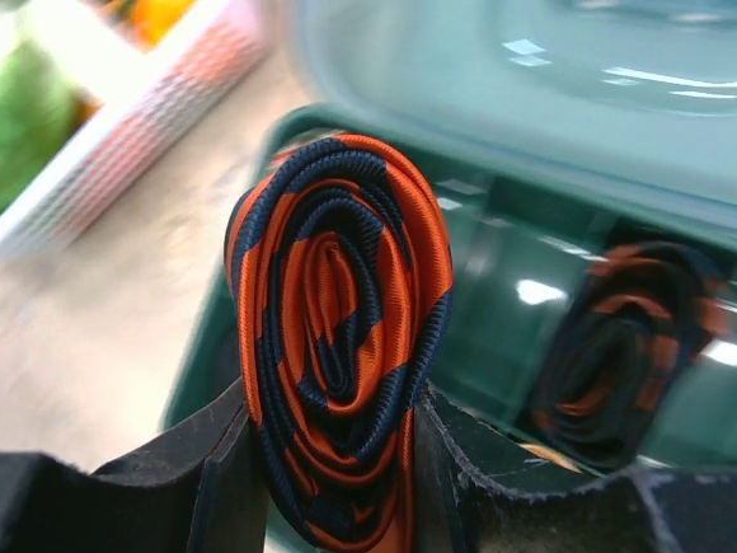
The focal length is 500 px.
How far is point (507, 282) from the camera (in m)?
0.30
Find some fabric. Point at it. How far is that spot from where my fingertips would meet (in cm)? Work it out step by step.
Where the fingertips would meet: at (335, 373), depth ~ 14.9 cm
Fabric: at (337, 253), depth ~ 11.1 cm
Forward = object depth - fingertip depth = 11.1 - 14.9 = -3.8 cm
Right of the fingertips ~ 0.1 cm
Down from the fingertips ~ -3.1 cm
Total distance = sqrt(forward**2 + right**2 + down**2) = sqrt((-3.8)**2 + 0.1**2 + (-3.1)**2) = 4.9 cm
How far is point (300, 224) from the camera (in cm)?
10.5
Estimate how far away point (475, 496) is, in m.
0.06
